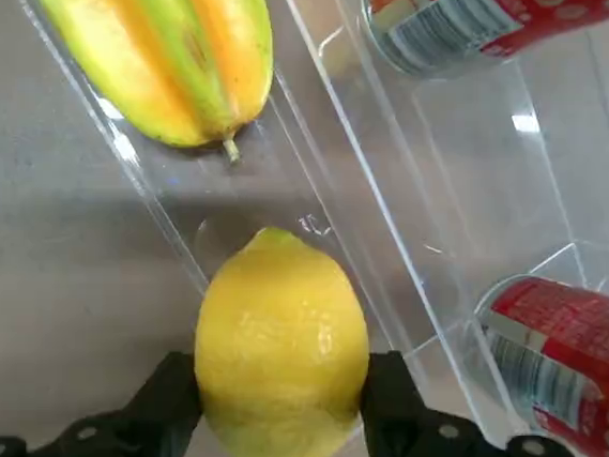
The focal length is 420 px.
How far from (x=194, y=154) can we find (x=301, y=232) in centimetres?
6.6

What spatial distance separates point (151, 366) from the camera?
0.205 metres

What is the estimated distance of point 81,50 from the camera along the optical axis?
141 millimetres

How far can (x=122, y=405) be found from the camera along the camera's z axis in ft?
0.669

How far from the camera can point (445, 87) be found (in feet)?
0.762

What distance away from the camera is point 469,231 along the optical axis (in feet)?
0.818

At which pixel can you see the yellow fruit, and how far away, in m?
(282, 364), 0.109 m

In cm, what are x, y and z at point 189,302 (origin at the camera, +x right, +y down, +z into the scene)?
(-5.7, 3.7, 20.7)

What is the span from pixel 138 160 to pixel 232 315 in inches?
4.36

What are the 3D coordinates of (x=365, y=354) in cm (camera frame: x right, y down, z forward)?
(1.8, 3.8, 12.5)

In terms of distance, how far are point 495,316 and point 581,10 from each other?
0.103m

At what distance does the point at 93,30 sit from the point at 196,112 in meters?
0.041

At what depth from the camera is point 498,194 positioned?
25.2 centimetres

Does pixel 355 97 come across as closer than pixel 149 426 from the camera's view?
No

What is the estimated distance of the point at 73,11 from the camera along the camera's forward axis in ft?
0.447

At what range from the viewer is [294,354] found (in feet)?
0.358

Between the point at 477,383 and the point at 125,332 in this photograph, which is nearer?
the point at 477,383
